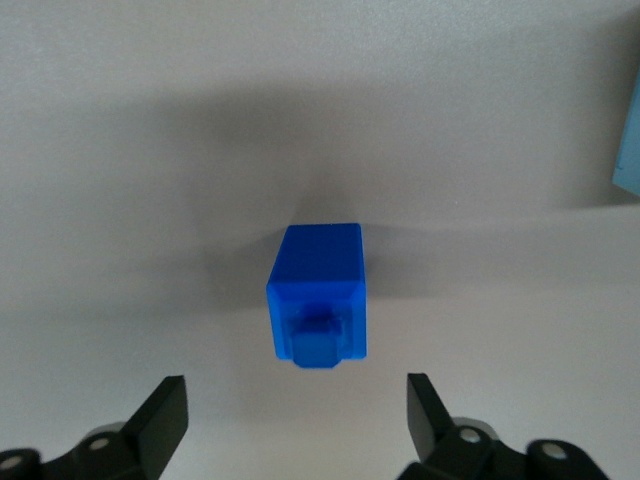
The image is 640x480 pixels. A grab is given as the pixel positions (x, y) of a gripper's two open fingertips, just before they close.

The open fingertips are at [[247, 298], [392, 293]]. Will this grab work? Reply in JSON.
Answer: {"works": true}

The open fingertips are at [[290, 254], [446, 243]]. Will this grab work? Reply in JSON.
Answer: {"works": false, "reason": "slips"}

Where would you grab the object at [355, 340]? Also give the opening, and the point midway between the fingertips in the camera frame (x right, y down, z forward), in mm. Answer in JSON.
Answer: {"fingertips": [[253, 303], [386, 300]], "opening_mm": 68, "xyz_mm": [-3, 31, 196]}

